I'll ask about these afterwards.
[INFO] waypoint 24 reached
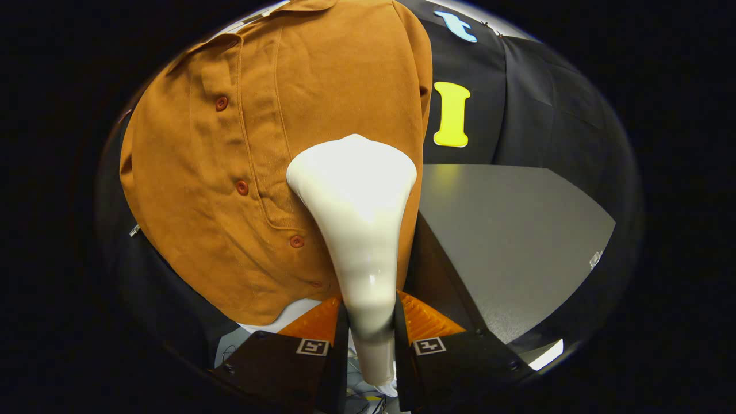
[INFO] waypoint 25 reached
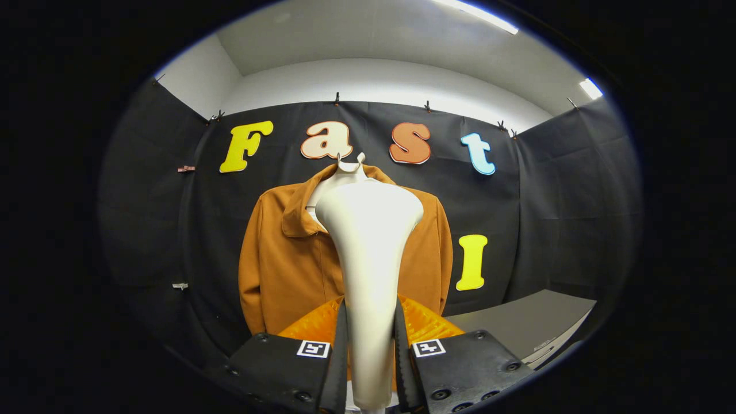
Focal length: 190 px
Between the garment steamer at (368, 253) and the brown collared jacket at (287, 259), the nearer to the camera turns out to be the garment steamer.
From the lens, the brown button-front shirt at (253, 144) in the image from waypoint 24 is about 12.4cm away.
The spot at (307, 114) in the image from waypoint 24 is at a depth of 12.6cm.
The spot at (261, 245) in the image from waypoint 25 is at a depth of 30.0cm.
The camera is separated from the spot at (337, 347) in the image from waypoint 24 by 6.7cm.
